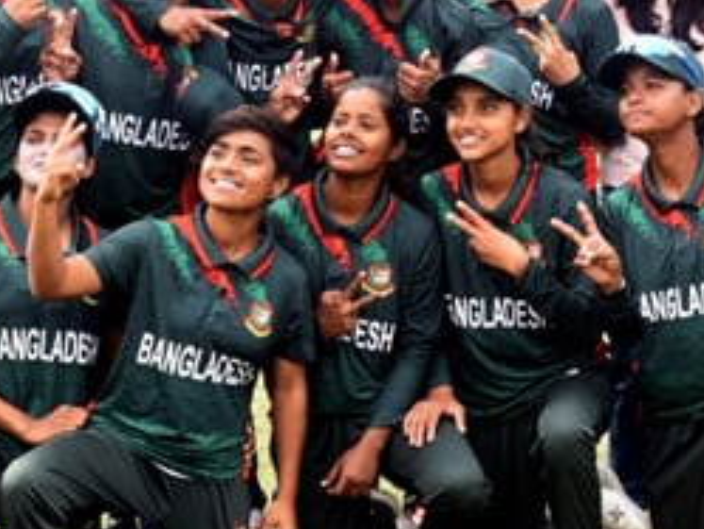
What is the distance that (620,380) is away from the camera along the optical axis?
5.51 meters

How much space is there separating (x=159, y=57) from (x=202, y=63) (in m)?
0.13

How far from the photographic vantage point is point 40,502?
450 cm

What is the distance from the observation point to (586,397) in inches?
199

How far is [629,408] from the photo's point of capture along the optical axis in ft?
19.3

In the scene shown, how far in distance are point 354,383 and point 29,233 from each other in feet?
3.82

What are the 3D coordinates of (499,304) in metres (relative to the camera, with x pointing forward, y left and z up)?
(5.28, -0.44, -0.12)

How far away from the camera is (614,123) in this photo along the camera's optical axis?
5507 mm

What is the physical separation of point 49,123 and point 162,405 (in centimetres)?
86

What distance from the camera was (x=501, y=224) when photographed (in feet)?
17.2

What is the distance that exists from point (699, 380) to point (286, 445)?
47.2 inches

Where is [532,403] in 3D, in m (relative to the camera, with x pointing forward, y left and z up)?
(5.26, -0.54, -0.42)

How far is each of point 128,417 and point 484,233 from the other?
3.77ft

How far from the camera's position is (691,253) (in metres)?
4.97

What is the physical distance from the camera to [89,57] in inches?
209

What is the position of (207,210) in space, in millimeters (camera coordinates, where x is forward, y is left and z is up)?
(4962, 418, 155)

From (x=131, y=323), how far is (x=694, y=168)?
1688 millimetres

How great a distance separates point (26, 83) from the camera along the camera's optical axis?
5.10 meters

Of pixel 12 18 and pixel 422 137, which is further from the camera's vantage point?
pixel 422 137

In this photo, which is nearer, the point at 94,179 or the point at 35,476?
the point at 35,476
